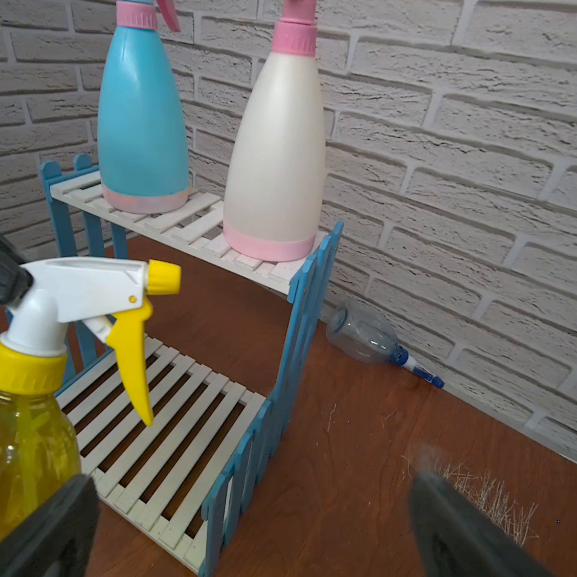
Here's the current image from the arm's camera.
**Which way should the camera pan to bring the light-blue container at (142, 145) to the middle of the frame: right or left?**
left

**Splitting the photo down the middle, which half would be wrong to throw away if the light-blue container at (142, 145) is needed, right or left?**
left

